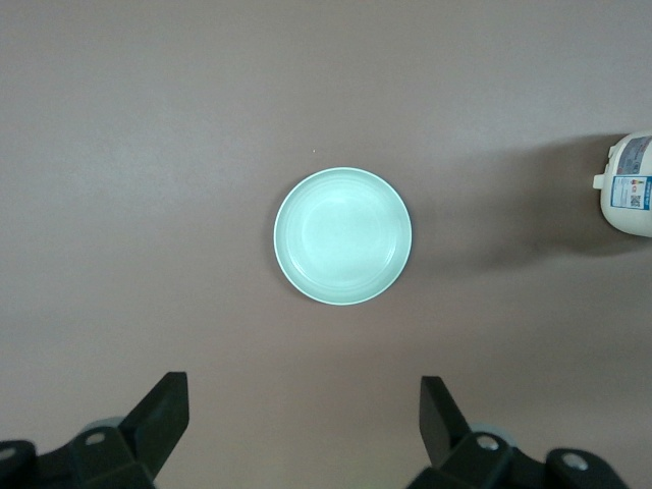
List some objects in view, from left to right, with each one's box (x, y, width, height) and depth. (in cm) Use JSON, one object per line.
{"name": "mint green plate", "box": [274, 167, 138, 139], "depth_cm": 54.5}
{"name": "white plastic bottle", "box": [593, 130, 59, 107], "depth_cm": 48.3}

